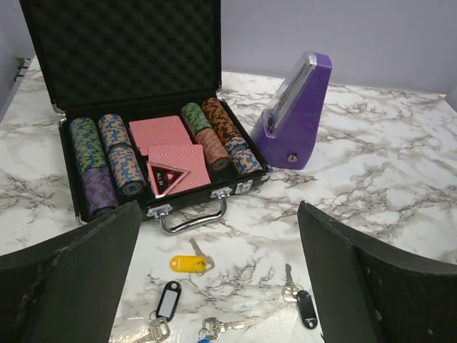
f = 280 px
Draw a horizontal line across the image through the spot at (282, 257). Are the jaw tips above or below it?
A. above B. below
A.
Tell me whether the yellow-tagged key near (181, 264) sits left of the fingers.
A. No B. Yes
B.
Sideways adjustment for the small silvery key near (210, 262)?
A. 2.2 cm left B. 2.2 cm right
A.
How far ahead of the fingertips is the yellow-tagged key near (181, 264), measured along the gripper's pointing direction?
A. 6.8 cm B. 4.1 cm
A.
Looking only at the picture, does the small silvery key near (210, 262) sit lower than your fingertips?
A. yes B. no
A.
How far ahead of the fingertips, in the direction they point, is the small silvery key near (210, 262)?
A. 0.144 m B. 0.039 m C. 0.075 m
C.
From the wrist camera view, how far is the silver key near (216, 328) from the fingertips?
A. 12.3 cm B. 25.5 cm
B.
